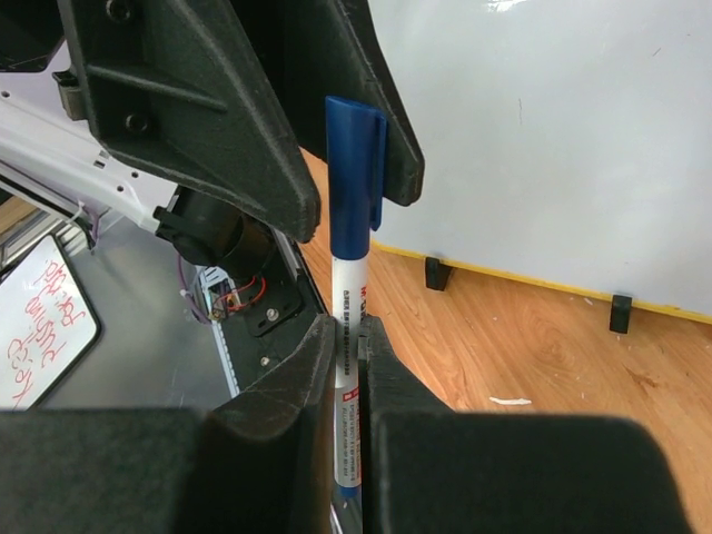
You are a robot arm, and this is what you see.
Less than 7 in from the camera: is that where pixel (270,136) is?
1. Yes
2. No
1
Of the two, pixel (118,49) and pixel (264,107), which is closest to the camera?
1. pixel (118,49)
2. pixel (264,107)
2
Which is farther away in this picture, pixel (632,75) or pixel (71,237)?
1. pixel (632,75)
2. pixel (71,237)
2
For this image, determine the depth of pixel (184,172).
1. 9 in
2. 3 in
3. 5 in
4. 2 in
3
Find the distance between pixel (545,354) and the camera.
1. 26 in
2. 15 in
2
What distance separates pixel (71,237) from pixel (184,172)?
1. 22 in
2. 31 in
2
